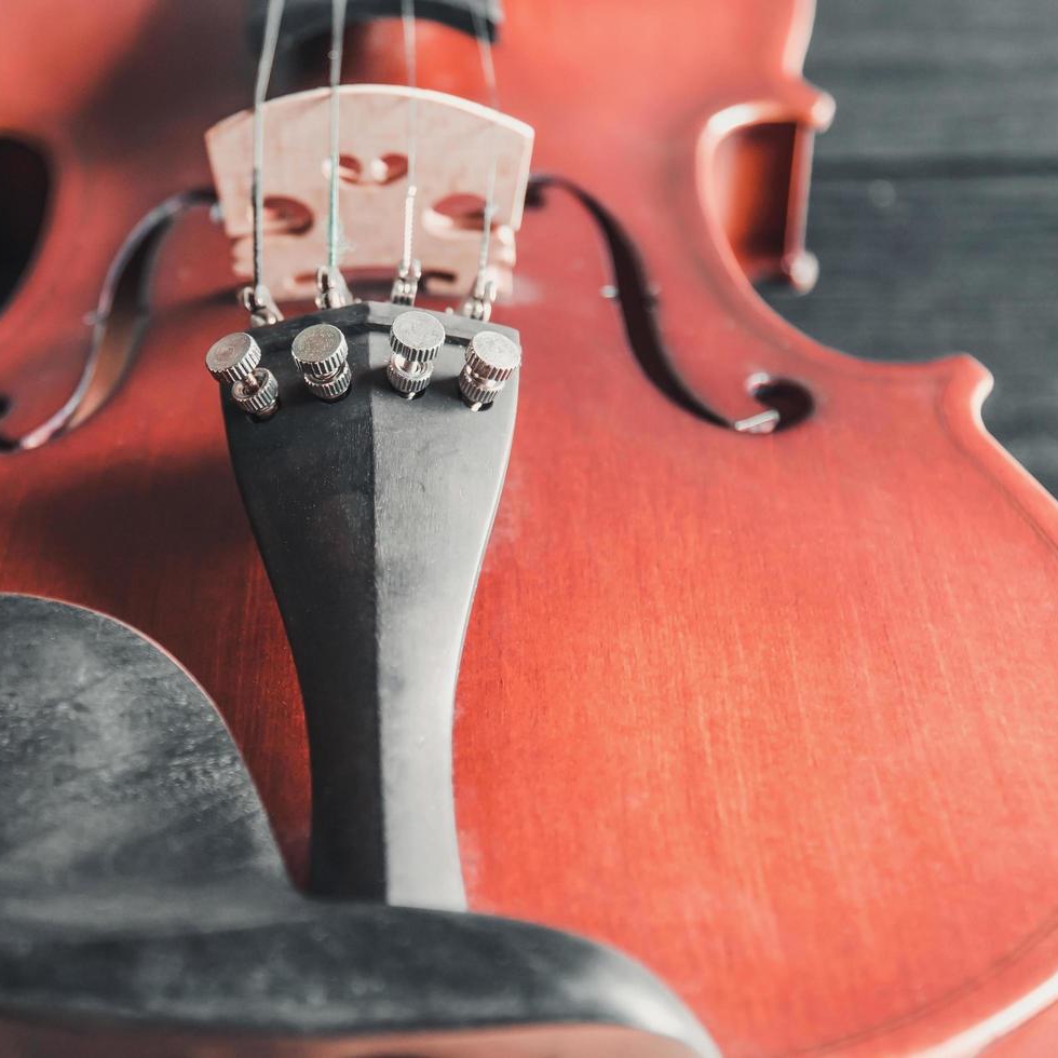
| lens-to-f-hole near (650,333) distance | 324mm. |
